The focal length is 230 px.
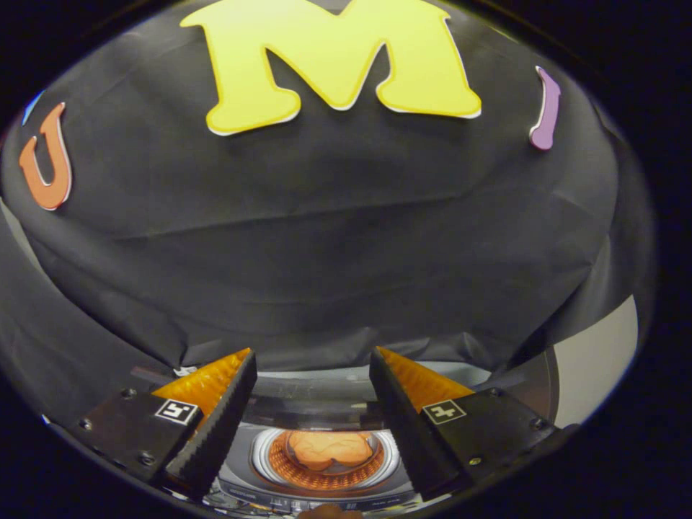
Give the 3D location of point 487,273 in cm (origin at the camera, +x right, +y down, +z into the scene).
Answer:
(45.1, 4.8, 63.3)

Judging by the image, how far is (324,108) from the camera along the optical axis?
0.765 feet

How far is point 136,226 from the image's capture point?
32.8 cm

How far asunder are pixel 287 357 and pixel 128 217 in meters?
0.930

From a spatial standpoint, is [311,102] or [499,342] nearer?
[311,102]

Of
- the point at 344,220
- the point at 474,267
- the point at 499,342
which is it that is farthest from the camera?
the point at 499,342

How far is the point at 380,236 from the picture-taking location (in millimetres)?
445

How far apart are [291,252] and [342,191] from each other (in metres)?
0.181

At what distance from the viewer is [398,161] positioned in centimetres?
31.4

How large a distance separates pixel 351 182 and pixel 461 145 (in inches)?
7.84

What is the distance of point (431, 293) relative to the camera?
689 mm

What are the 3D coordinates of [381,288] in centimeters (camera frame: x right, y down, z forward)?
(9.8, 9.0, 62.1)

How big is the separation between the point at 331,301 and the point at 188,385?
1.895 feet

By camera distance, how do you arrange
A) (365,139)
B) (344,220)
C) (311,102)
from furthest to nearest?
(344,220)
(365,139)
(311,102)

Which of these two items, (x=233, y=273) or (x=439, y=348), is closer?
(x=233, y=273)

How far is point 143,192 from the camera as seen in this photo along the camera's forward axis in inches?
10.93

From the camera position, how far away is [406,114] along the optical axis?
24.6cm

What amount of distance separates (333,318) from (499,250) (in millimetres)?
580

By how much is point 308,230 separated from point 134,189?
351mm

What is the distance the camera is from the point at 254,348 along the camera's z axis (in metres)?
0.940

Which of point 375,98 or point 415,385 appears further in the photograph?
point 375,98

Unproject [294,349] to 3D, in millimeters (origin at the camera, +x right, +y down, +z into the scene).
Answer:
(-224, 468, 962)

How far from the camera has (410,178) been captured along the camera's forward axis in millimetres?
341
